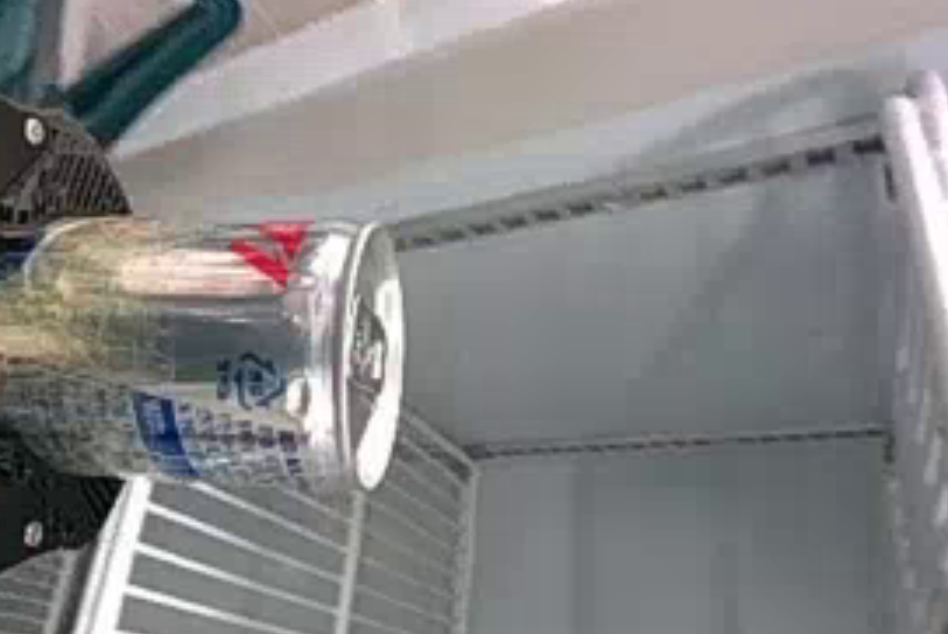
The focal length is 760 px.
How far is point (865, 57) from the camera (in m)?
0.228
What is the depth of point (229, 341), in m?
0.135
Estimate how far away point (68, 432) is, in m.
0.146
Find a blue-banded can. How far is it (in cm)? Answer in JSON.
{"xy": [173, 352], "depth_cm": 13.7}
